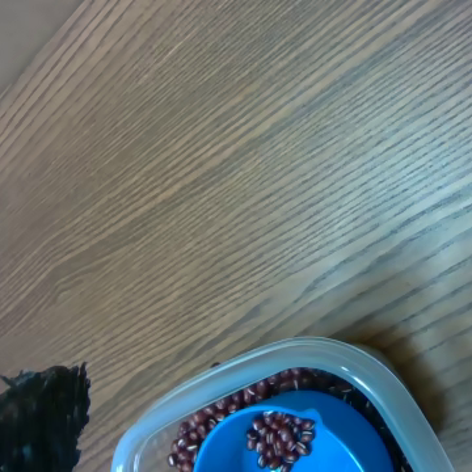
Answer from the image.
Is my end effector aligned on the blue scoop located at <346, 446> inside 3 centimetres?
no
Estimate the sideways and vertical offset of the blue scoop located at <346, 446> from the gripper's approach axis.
right: 0.019 metres, down: 0.077 metres
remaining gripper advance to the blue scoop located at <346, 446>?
0.047 metres
